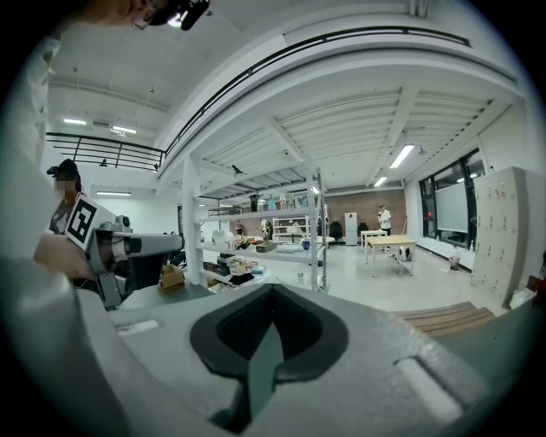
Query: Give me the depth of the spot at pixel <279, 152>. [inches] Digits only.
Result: 105.4
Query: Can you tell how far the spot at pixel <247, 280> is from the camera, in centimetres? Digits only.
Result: 154.3
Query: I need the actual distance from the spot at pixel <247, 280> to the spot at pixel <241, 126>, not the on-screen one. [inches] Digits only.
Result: 80.0
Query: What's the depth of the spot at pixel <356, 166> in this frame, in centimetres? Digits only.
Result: 337.8
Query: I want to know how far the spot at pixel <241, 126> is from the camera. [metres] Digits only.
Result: 1.492
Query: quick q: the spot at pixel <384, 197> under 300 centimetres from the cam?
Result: No
